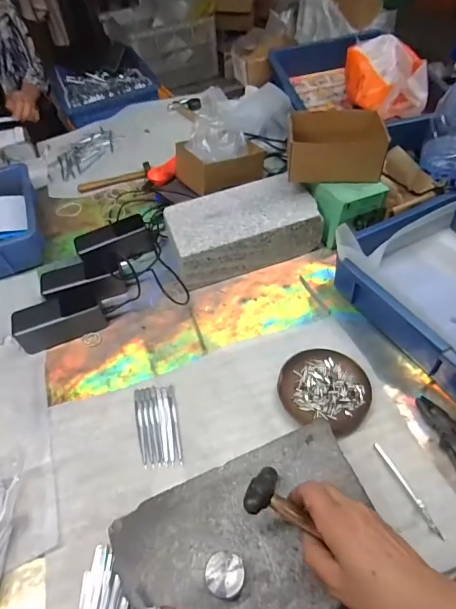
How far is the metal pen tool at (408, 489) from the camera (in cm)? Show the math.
Edge pixels: (376, 443), (444, 541)
Real size across the line of sight ≈ 13.1 cm
Size in pixels = √((444 - 376)² + (541 - 443)²) = 119 px
Focal length ≈ 390 px
Depth = focal length · real size / size in pixels = 390 · 13.1 / 119 = 42.9 cm
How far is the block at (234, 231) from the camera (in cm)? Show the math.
Edge pixels: (173, 250), (316, 207)
Real size across the line of sight ≈ 26.4 cm
Size in pixels = √((316 - 173)² + (250 - 207)²) = 149 px
Depth = focal length · real size / size in pixels = 390 · 26.4 / 149 = 69.1 cm
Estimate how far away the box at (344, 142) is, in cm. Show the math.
Edge pixels: (287, 145), (388, 145)
Real size across the line of sight ≈ 16.6 cm
Size in pixels = 388 - 287 = 101 px
Depth = focal length · real size / size in pixels = 390 · 16.6 / 101 = 64.1 cm
